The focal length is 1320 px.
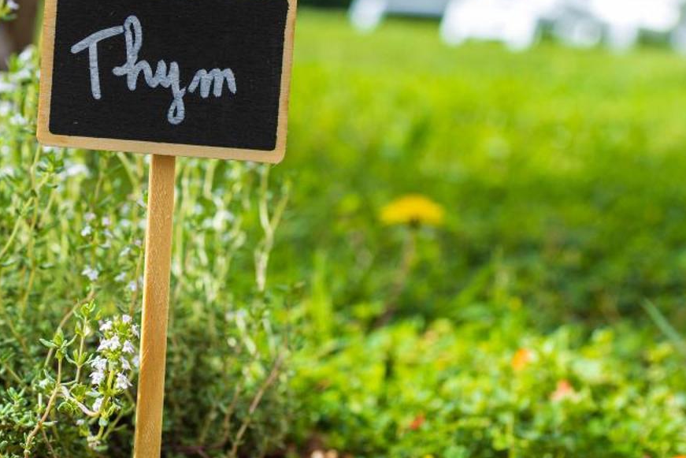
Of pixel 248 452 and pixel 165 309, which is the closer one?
pixel 165 309

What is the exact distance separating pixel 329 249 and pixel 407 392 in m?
1.15

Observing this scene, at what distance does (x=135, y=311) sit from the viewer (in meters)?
1.78

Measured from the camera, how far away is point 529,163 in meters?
5.02

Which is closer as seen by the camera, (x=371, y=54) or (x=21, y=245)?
(x=21, y=245)

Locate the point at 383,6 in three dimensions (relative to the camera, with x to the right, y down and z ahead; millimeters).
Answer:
(430, -2447, 14815)

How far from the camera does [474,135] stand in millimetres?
5481

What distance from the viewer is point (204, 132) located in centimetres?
157

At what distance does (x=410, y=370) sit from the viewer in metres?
2.68

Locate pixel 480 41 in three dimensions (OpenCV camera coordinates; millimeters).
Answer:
(1189, -1639, 11840)

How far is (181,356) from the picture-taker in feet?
6.73

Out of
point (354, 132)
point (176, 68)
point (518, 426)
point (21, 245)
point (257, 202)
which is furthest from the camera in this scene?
point (354, 132)

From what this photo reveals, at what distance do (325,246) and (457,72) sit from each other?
15.2ft

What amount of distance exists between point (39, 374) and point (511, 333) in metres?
1.42

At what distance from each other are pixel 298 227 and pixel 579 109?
324 centimetres

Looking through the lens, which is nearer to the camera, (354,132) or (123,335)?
(123,335)

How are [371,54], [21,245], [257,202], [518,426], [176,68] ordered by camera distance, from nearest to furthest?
1. [176,68]
2. [21,245]
3. [518,426]
4. [257,202]
5. [371,54]

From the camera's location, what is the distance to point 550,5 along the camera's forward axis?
12782 mm

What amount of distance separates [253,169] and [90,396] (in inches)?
39.3

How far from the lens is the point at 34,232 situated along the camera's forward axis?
5.73ft

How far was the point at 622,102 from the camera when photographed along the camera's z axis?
703cm

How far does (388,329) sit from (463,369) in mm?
295

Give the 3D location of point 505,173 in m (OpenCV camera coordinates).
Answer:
(0.58, -0.20, 4.83)
